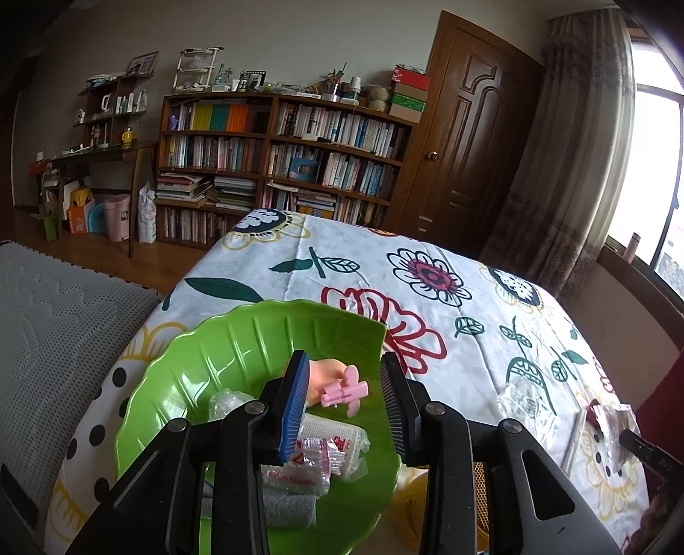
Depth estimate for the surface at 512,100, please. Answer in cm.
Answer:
Somewhere near 122.1 centimetres.
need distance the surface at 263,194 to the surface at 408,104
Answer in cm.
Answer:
Roughly 102.7 centimetres.
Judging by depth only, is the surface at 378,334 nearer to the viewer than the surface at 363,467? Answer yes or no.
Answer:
no
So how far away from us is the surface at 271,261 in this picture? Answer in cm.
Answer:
Its depth is about 35.3 centimetres.
